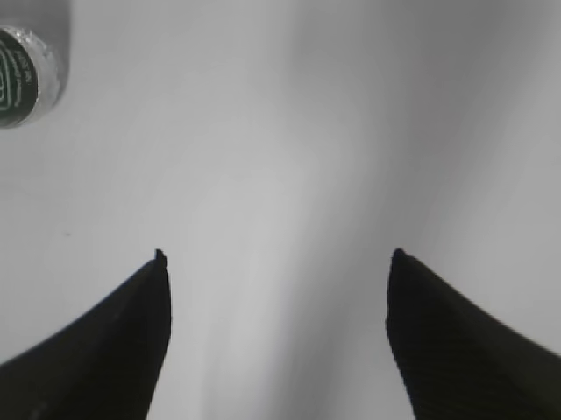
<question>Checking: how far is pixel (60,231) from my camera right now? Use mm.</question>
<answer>Depth: 315mm.</answer>
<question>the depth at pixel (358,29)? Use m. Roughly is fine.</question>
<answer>Approximately 0.25m.</answer>
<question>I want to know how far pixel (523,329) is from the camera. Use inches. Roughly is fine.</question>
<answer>Around 11in.</answer>
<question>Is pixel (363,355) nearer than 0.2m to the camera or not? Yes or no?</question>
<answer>No.</answer>
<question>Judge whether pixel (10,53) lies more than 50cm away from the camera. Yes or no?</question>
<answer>No.</answer>
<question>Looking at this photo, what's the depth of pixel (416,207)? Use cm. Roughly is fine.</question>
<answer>Pixel (416,207) sits about 27cm away.</answer>
